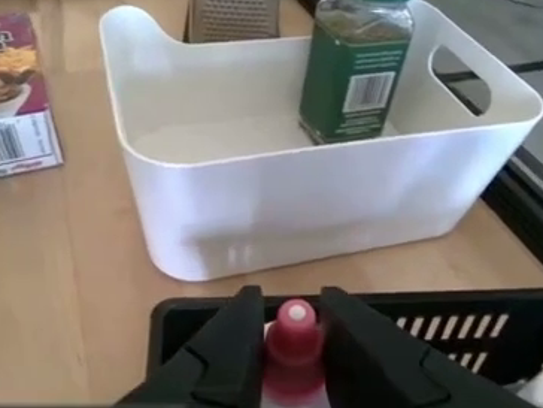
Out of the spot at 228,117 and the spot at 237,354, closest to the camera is the spot at 237,354.
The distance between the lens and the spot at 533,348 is 19.1 cm.
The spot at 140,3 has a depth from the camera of 45.3 cm.
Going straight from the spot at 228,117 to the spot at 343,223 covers 12.9 cm.
